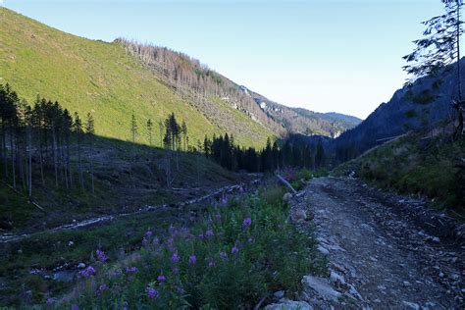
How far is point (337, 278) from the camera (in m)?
4.70
